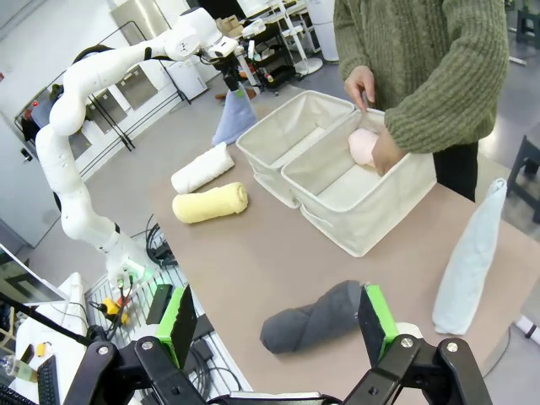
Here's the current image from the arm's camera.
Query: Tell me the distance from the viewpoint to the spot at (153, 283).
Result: around 1.009 m
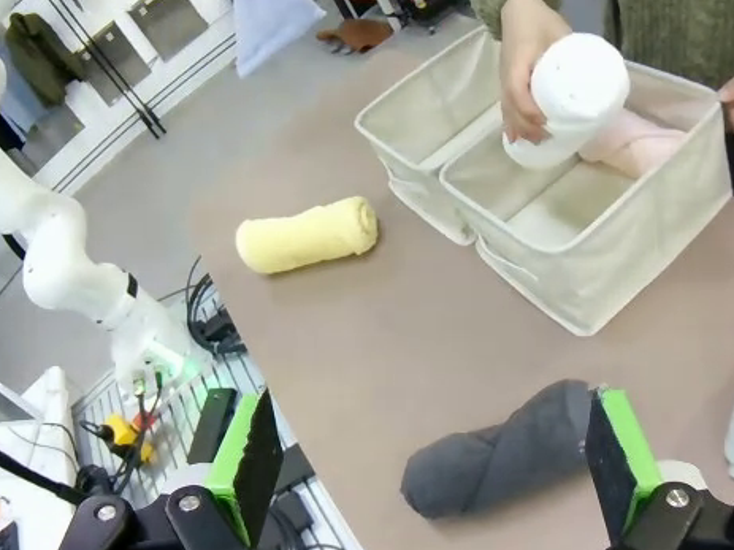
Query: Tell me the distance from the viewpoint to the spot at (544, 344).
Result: around 0.619 m
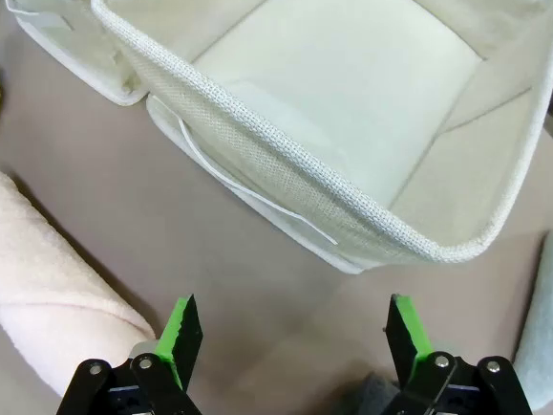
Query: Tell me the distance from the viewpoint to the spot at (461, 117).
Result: around 0.250 m
